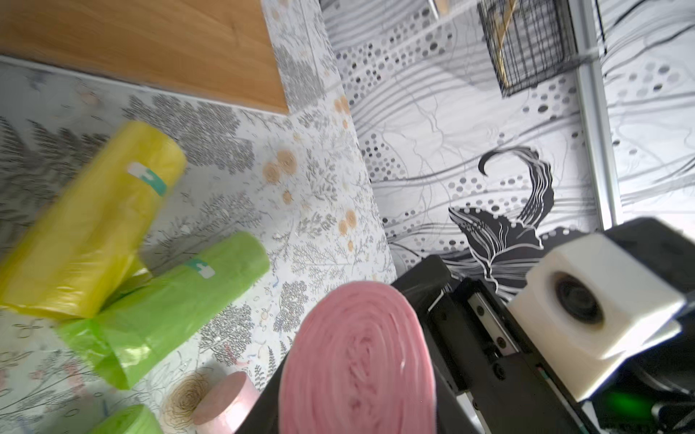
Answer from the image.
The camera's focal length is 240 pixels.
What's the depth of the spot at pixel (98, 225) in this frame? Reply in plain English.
15.5 centimeters.
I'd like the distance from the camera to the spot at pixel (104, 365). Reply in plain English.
About 17.5 centimeters.
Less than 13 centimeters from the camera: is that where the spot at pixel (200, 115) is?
No.
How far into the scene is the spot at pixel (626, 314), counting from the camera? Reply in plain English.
The camera is 8.2 centimeters from the spot at pixel (626, 314).
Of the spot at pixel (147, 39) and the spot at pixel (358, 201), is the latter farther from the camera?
Yes.
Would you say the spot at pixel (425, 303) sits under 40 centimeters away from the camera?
Yes.
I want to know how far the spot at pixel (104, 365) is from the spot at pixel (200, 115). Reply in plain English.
~22.9 centimeters
